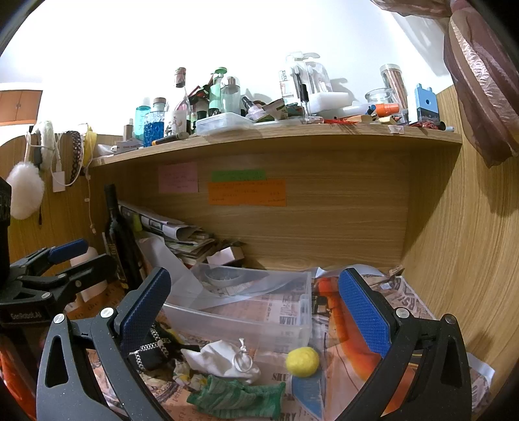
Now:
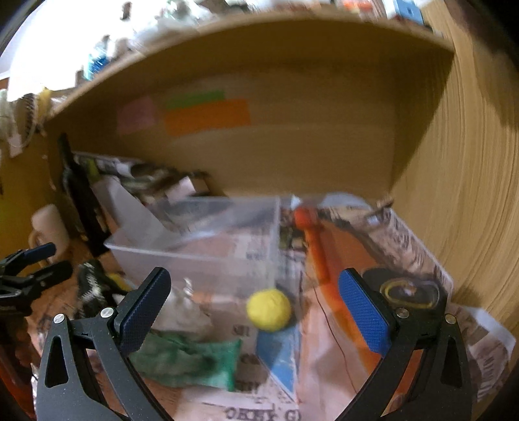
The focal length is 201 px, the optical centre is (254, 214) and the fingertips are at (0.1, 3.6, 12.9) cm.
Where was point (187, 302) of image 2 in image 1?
[244, 356]
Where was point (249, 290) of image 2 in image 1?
[284, 346]
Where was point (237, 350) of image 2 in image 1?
[282, 390]
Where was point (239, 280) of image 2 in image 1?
[276, 339]
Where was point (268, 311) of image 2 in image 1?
[304, 362]
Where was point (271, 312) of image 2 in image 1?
[306, 362]
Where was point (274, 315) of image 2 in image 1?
[308, 364]
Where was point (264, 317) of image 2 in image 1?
[301, 367]
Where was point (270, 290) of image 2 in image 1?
[303, 347]
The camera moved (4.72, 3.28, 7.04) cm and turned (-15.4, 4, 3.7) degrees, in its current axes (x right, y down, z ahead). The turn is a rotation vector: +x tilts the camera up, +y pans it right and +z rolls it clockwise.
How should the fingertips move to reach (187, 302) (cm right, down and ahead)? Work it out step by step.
Same point in image 1: (244, 356)
Lens distortion: too large to triangulate
Estimated depth ≈ 17.6 cm
Right of the camera ≈ -6.6 cm
Down from the camera ≈ 8.6 cm
Offset = (right, down, depth) − fingertips = (-6.6, 8.6, 17.6) − (0.1, 3.6, 12.9) = (-6.7, 5.0, 4.7) cm
Between the fingers? no
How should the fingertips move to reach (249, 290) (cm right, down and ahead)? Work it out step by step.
Same point in image 1: (284, 346)
Lens distortion: too large to triangulate
Estimated depth ≈ 23.6 cm
Right of the camera ≈ -0.6 cm
Down from the camera ≈ 9.3 cm
Offset = (right, down, depth) − fingertips = (-0.6, 9.3, 23.6) − (0.1, 3.6, 12.9) = (-0.7, 5.7, 10.7) cm
Between the fingers? no
